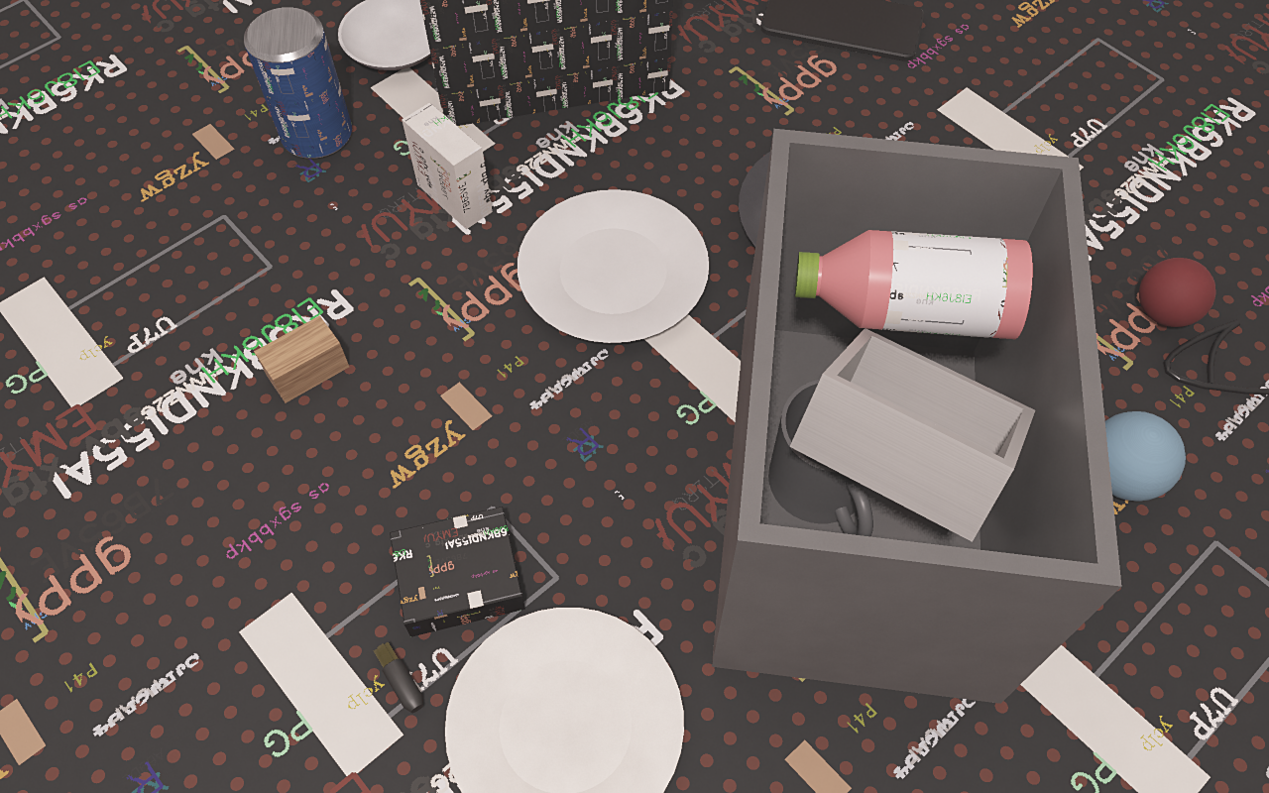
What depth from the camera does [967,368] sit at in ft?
2.964

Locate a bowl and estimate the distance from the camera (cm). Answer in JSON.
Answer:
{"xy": [385, 34], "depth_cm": 110.1}

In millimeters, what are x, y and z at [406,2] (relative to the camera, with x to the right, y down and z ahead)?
(-226, -391, 1105)

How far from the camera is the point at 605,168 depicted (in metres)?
1.017

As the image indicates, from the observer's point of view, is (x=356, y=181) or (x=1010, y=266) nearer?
(x=1010, y=266)

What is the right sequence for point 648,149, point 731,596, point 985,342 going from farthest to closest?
1. point 648,149
2. point 985,342
3. point 731,596

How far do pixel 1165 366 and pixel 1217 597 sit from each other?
0.196m

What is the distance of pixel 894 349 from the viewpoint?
2.380 feet

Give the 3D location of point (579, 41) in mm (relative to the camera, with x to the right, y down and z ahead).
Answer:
(-49, -316, 990)

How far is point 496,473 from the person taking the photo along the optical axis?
0.857 metres

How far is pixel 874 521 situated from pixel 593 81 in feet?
1.599

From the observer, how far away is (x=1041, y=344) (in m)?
0.728

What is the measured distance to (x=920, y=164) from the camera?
29.07 inches

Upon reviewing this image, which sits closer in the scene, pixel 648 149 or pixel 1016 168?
pixel 1016 168

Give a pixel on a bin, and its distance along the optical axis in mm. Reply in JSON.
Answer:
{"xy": [909, 441], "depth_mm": 643}

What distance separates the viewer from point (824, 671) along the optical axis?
2.483 ft

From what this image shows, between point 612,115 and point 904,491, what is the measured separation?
54.1 centimetres

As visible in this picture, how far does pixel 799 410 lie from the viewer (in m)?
0.822

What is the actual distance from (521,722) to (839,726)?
8.50 inches
